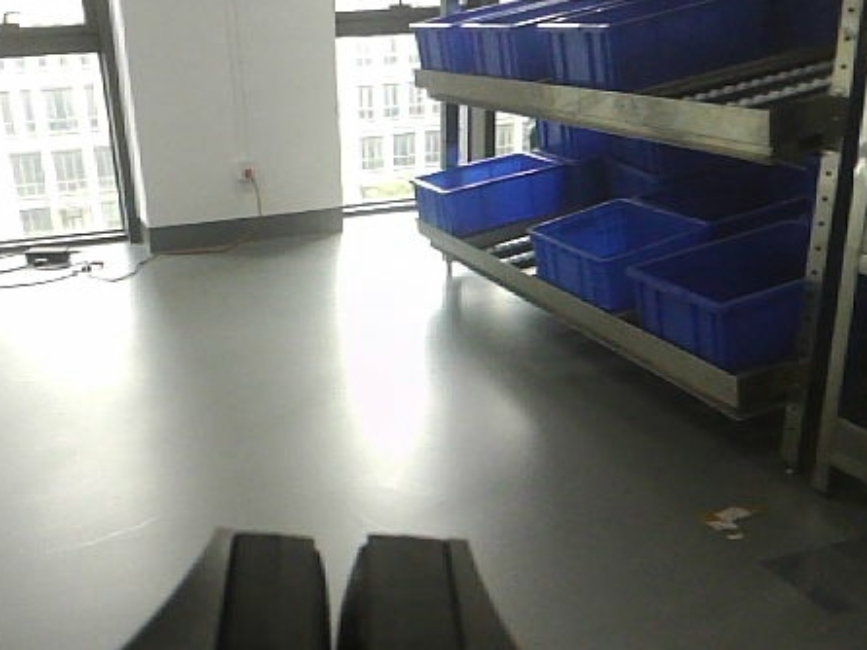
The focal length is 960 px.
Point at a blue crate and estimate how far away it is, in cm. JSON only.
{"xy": [717, 316], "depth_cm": 195.3}
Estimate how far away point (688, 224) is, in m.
2.482
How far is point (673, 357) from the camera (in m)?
2.141
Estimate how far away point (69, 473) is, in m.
2.297
